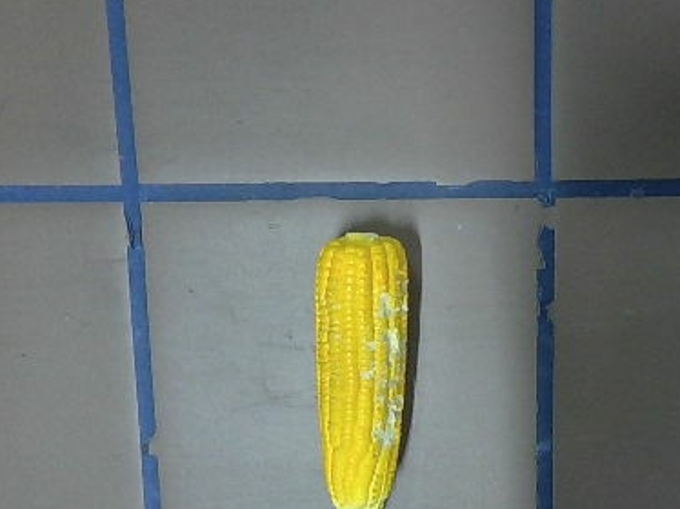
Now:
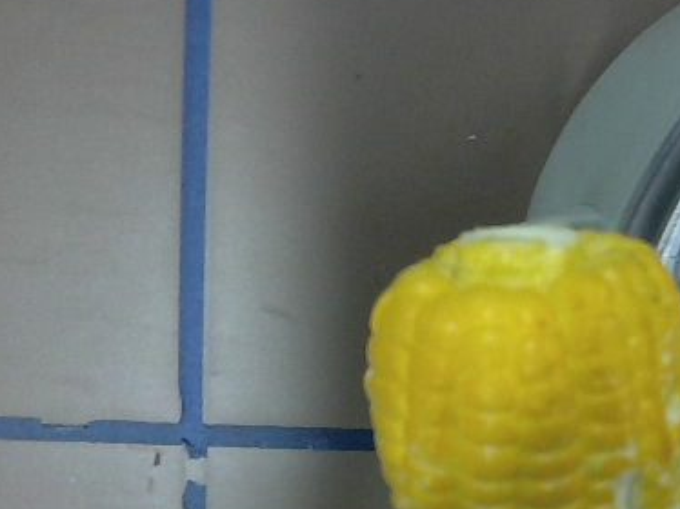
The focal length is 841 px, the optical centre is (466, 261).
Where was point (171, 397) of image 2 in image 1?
[529, 161]
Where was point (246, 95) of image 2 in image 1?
out of view
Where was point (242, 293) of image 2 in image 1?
[579, 77]
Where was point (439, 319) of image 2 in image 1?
moved
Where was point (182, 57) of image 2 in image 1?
out of view
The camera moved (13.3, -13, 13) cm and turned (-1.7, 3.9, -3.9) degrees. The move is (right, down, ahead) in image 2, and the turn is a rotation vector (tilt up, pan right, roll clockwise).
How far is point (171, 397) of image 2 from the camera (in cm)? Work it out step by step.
Same point in image 1: (529, 161)
Lens distortion: small
Without the rotation = (529, 161) rotated by (1.7, -3.9, 3.9) degrees = (479, 139)
Shift in x = 479 - 171 = 308 px
Pixels from centre = 479 - 466 = 13 px
Depth = (focal length * move right - pixels from centre * move ahead) / shift = (841 * 13.3 - 13 * 13) / 308 = (11185.3 - 169) / 308 = 11016.3 / 308 = 35.8 cm
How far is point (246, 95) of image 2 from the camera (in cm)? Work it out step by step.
Same point in image 1: out of view, so can't triangulate
Depth by eye: about 33.6 cm
